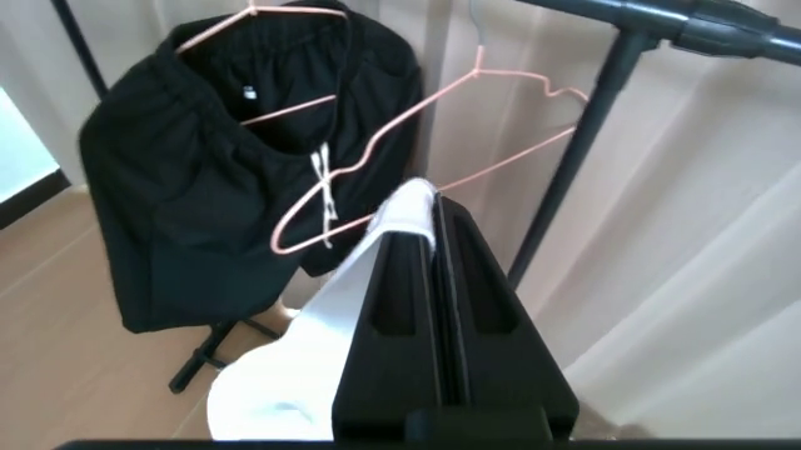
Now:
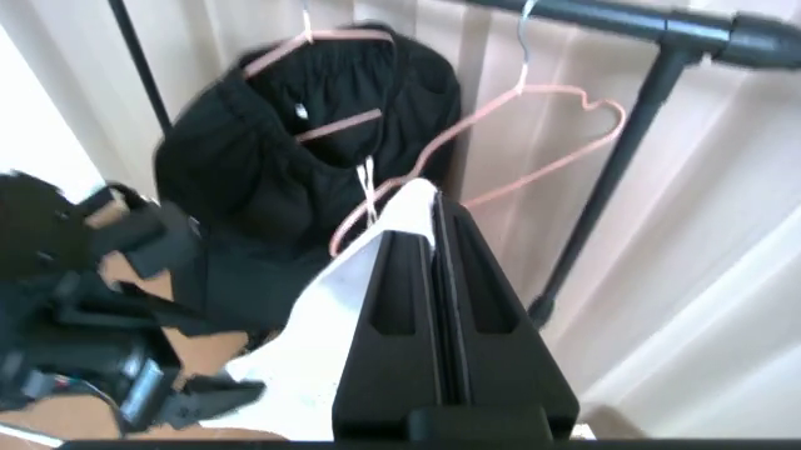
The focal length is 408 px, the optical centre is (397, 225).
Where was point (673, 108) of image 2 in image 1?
[636, 98]
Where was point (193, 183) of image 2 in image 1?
[126, 168]
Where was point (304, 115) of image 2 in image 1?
[253, 98]
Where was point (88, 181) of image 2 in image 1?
[37, 166]
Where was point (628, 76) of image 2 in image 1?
[591, 64]
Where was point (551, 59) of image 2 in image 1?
[515, 46]
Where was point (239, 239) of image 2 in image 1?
[182, 230]
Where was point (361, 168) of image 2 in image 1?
[315, 154]
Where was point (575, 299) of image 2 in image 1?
[540, 291]
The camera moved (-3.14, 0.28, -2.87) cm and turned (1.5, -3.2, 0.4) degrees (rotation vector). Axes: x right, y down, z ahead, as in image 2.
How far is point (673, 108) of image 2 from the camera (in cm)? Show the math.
In image 1: (636, 98)
Lens distortion: small
With the camera's turn undone = (636, 98) rotated by (-1.5, 3.2, -0.4) degrees = (665, 104)
Parallax in x = 665 - 673 = -8 px, too small to triangulate
Depth: about 57.3 cm
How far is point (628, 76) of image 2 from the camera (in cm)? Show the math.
In image 1: (591, 64)
Lens distortion: small
With the camera's turn undone = (591, 64) rotated by (-1.5, 3.2, -0.4) degrees = (616, 70)
Parallax in x = 616 - 628 = -12 px
Pixels from centre = 616 - 397 = 219 px
Depth = (focal length * move right - pixels from centre * move ahead) / parallax = (408 * (-3.14) - 219 * (-2.87)) / (-12) = (-1281.12 - (-628.53)) / (-12) = -652.59 / (-12) = 54.4 cm
